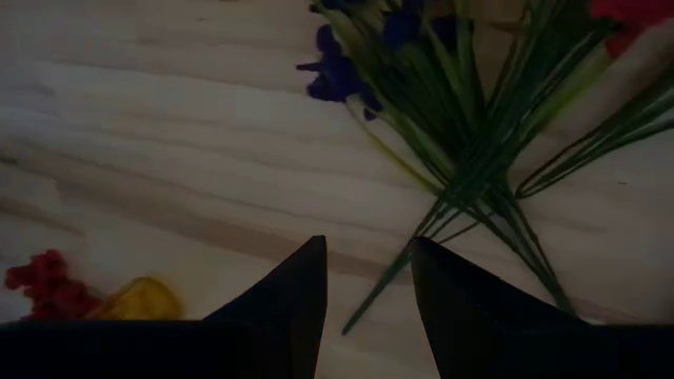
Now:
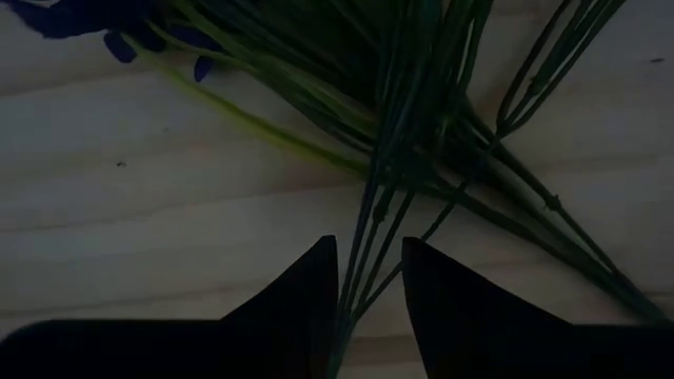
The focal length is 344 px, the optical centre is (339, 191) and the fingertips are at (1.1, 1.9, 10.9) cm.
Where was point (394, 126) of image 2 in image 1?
[461, 180]
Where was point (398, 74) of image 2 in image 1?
[474, 156]
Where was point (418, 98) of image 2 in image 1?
[478, 171]
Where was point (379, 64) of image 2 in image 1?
[465, 149]
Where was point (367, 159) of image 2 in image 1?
[441, 187]
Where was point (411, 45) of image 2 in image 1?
[484, 147]
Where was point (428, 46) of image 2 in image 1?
[492, 151]
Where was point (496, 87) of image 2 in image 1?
[525, 171]
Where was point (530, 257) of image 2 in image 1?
[514, 260]
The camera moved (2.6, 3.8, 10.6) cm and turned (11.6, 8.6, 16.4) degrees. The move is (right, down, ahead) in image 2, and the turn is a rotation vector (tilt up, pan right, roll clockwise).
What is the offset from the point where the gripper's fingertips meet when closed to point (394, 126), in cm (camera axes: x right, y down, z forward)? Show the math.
Same point in image 1: (461, 180)
Lens distortion: small
Corrected for the turn = (461, 180) rotated by (-11.6, -8.6, -16.4) degrees = (408, 223)
Disparity in y = 223 − 126 = 97 px
Pixels from centre = 223 − 191 = 32 px
Depth = (focal length × move down − pixels from centre × move ahead) / disparity = (344 × 3.8 − 32 × 10.6) / 97 = (1307.2 − 339.2) / 97 = 968 / 97 = 10.0 cm
Right of the camera = (x − centre x) × depth / focal length = (394 − 339) × 10.0 / 344 = 1.6 cm
Down from the camera = (y − centre y) × depth / focal length = (126 − 191) × 10.0 / 344 = -1.9 cm
Offset = (right, down, depth) − fingertips = (1.6, -1.9, 10.0) − (1.1, 1.9, 10.9) = (0.5, -3.8, -0.9) cm
Would closing now pinch that exact spot? no
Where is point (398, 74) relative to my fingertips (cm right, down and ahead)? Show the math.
Same point in image 1: (474, 156)
Lens distortion: small
Corrected for the turn = (474, 156) rotated by (-11.6, -8.6, -16.4) degrees = (412, 197)
Disparity in y = 197 − 74 = 123 px
Pixels from centre = 197 − 191 = 6 px
Depth = (focal length × move down − pixels from centre × move ahead) / disparity = (344 × 3.8 − 6 × 10.6) / 123 = (1307.2 − 63.6) / 123 = 1243.6 / 123 = 10.1 cm
Right of the camera = (x − centre x) × depth / focal length = (398 − 339) × 10.1 / 344 = 1.7 cm
Down from the camera = (y − centre y) × depth / focal length = (74 − 191) × 10.1 / 344 = -3.4 cm
Offset = (right, down, depth) − fingertips = (1.7, -3.4, 10.1) − (1.1, 1.9, 10.9) = (0.6, -5.3, -0.8) cm
Would closing now pinch that exact spot? no
